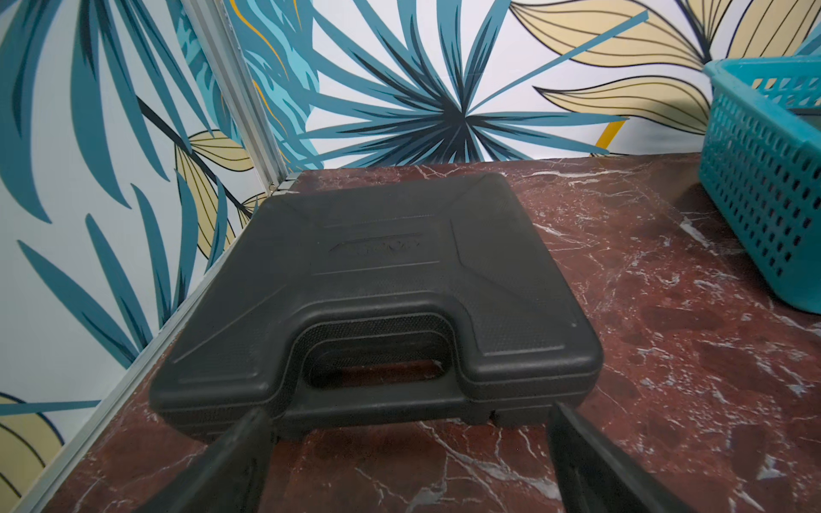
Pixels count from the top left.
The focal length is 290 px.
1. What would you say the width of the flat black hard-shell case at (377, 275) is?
0.224 m, roughly.
